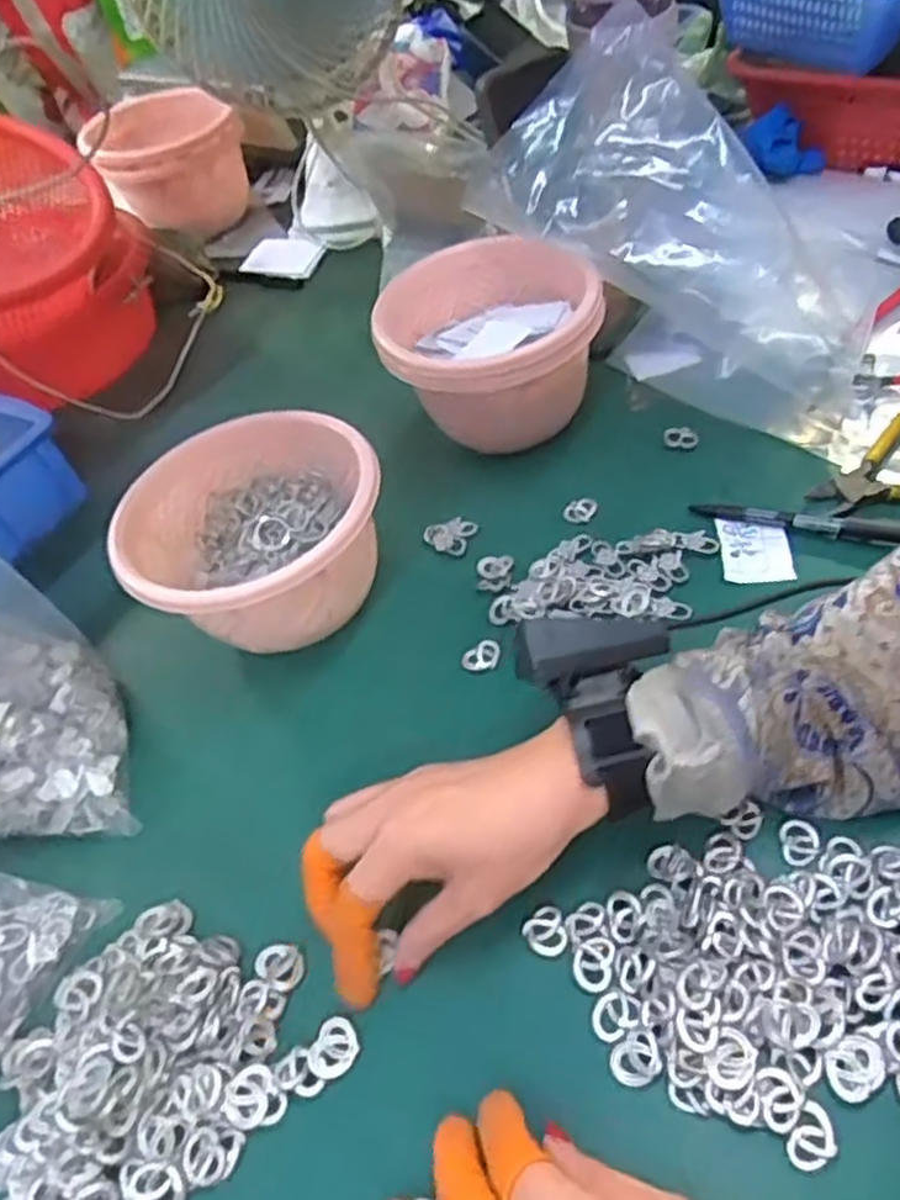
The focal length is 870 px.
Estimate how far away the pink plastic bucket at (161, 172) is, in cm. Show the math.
Endpoints: (93, 162), (245, 162)
Real size ≈ 15.5 cm
Size in the image = 245 − 93 = 152 px
Depth = focal length × real size / size in the image = 870 × 15.5 / 152 = 88.7 cm
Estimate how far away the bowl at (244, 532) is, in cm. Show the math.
Endpoints: (107, 532), (377, 532)
Real size ≈ 16.1 cm
Size in the image = 377 − 107 = 270 px
Depth = focal length × real size / size in the image = 870 × 16.1 / 270 = 51.9 cm
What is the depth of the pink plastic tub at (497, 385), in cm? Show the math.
Endpoints: (369, 321), (603, 320)
Real size ≈ 16.4 cm
Size in the image = √((603 − 369)² + (321 − 320)²) = 234 px
Depth = focal length × real size / size in the image = 870 × 16.4 / 234 = 61.0 cm
